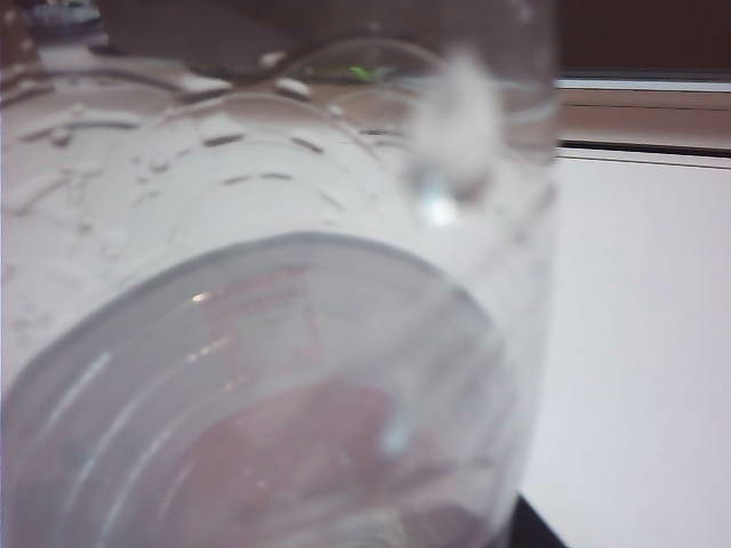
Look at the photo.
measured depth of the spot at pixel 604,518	16.9 centimeters.
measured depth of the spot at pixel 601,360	22.3 centimeters.
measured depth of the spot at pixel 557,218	31.5 centimeters.
